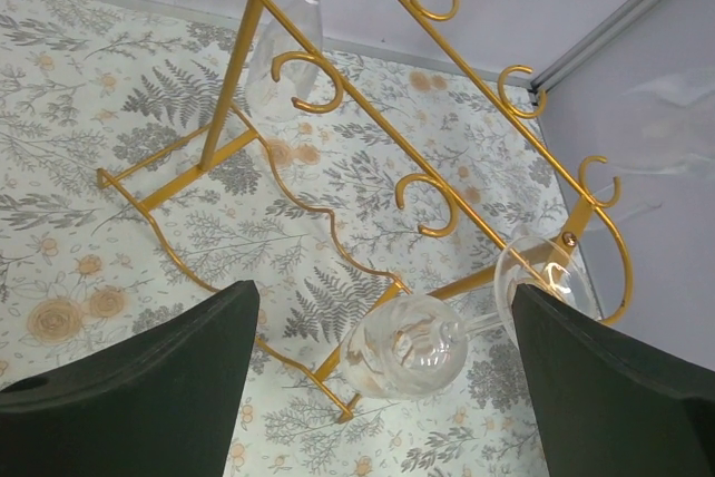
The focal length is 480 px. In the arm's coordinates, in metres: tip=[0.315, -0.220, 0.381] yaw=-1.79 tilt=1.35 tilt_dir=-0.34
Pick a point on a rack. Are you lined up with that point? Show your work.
Rack: pixel (590, 205)
Spot straight below the gripper: (196, 402)
Error right in the picture ≈ 0.163 m
Error up in the picture ≈ 0.094 m
Picture right, in the arm's axes = (cos(yaw), sin(yaw)) = (cos(-1.79), sin(-1.79)) = (-0.217, -0.976)
Picture up, in the arm's axes = (-sin(yaw), cos(yaw)) = (0.976, -0.217)
Move = error right · picture right + error up · picture up = 0.163 · (-0.217, -0.976) + 0.094 · (0.976, -0.217) = (0.056, -0.179) m
New position = tip + move = (0.315, -0.220) + (0.056, -0.179) = (0.371, -0.399) m
Distance to move = √(0.056² + (-0.179)²) = 0.188 m
Lined up (within 0.02 m)? 0.188 ≥ 0.02, so no
